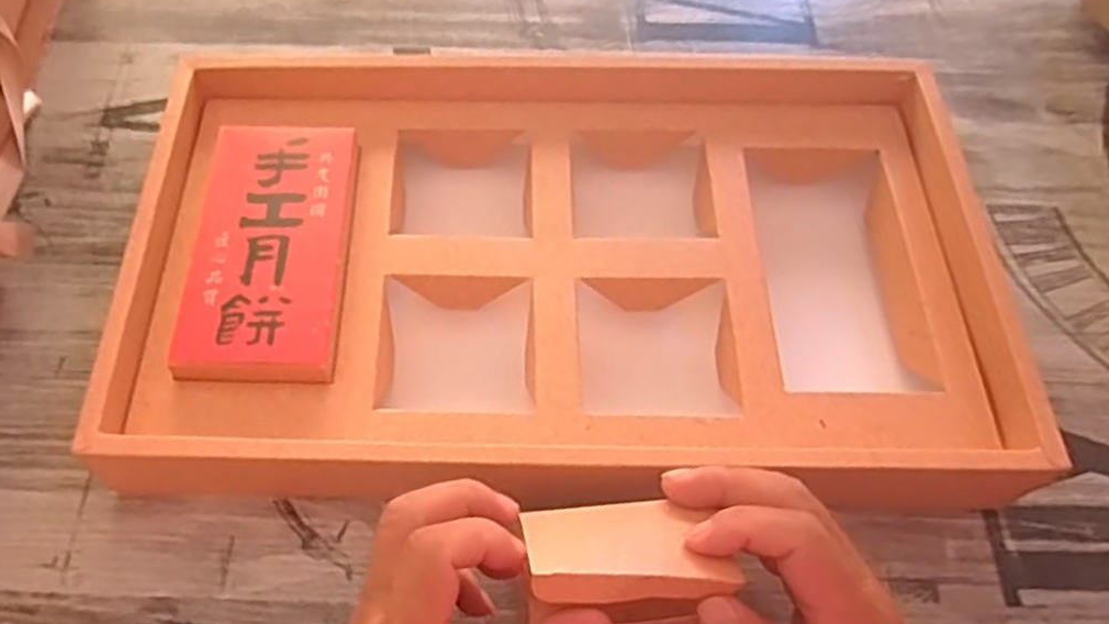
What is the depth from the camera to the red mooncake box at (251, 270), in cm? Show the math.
Opposite edges: (279, 126), (248, 382)
Actual span across the line of sight: about 14.9 cm
Span in the image = sqrt((279 - 248)^2 + (382 - 126)^2) = 258 px
Focal length: about 830 px
Depth = focal length * actual span / span in the image = 830 * 14.9 / 258 = 47.9 cm
